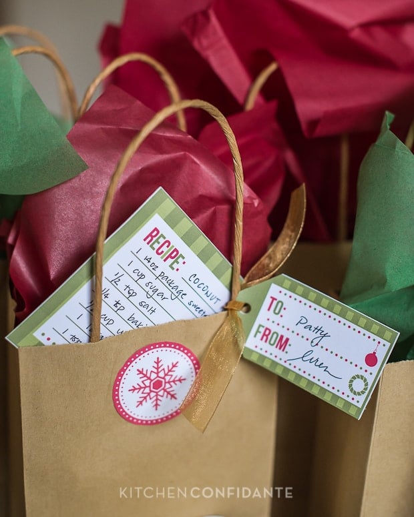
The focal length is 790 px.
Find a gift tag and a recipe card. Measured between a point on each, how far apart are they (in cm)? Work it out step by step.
Gift tag: pixel (315, 341), depth: about 45.9 cm
Recipe card: pixel (137, 281), depth: about 44.5 cm
Difference across the image: about 10.8 cm
Depth difference = 45.9 - 44.5 = 1.4 cm
Straight-line distance = sqrt(difference across the image^2 + depth difference^2) = sqrt(10.8^2 + 1.4^2) = 10.9 cm
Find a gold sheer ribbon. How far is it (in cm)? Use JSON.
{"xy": [232, 325], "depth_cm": 45.8}
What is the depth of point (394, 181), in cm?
44.9
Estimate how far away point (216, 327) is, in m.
0.46
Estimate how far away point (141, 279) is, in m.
0.45
